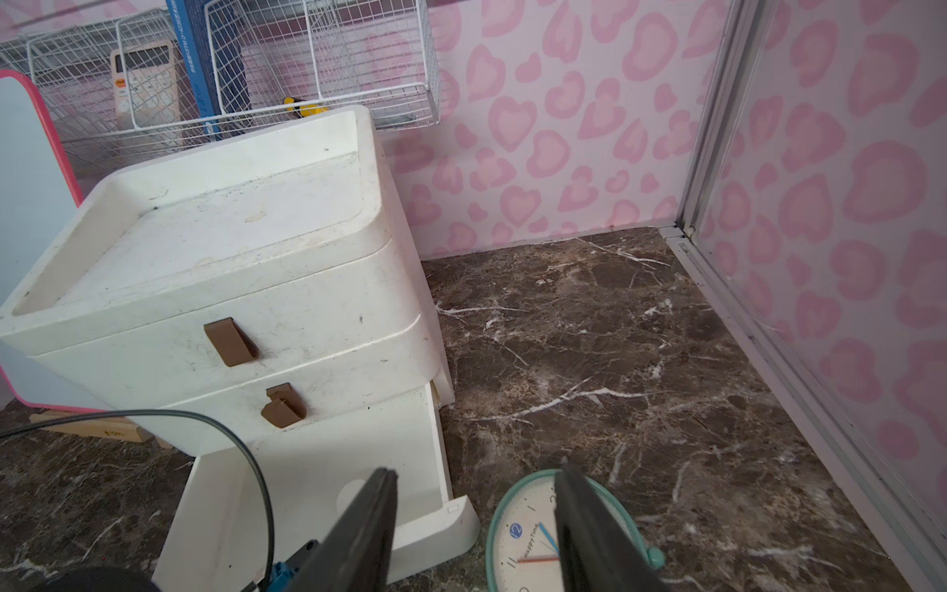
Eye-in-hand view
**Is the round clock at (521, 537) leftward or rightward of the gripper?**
right

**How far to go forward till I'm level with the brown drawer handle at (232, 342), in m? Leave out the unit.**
0.137

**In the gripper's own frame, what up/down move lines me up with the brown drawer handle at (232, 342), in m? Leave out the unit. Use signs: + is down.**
0.046

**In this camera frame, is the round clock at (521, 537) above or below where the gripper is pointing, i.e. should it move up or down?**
down

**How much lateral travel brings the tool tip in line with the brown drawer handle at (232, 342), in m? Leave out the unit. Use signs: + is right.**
-0.174

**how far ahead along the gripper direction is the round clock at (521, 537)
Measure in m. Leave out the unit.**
0.102

